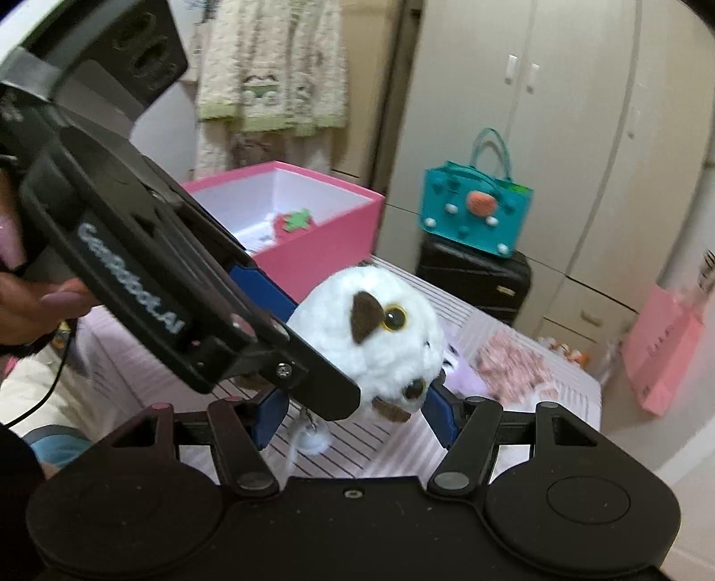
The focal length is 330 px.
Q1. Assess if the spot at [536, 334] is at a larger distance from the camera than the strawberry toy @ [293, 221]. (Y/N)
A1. Y

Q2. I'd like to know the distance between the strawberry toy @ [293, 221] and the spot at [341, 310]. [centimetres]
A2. 34.9cm

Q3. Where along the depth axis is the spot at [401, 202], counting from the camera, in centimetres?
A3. 113.3cm

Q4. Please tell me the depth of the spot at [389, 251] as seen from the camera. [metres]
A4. 1.260m

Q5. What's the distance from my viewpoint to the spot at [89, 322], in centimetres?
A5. 30.5cm

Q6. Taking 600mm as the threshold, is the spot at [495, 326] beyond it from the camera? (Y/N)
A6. N

